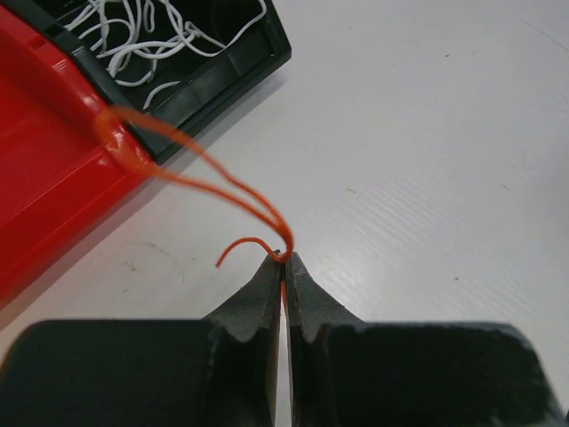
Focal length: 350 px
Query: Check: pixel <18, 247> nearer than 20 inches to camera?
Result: yes
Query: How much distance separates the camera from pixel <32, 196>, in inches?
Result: 6.4 inches from the camera.
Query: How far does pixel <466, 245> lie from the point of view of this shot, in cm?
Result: Estimated at 21.7 centimeters.
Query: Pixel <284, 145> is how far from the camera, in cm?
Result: Maybe 23.8 centimeters.
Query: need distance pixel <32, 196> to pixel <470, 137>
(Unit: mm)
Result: Around 272 millimeters, point to point.
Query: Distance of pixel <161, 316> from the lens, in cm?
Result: Somewhere near 19.0 centimeters.
